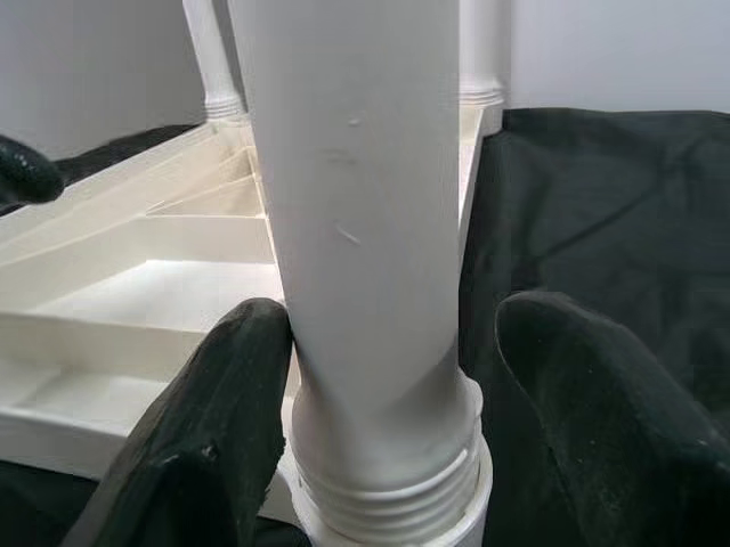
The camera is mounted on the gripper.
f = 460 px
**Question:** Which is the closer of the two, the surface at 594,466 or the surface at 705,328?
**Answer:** The surface at 594,466

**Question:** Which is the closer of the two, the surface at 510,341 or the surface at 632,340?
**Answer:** The surface at 632,340

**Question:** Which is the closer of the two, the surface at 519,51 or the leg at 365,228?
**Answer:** The leg at 365,228

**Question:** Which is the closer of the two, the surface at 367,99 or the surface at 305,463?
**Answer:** The surface at 367,99

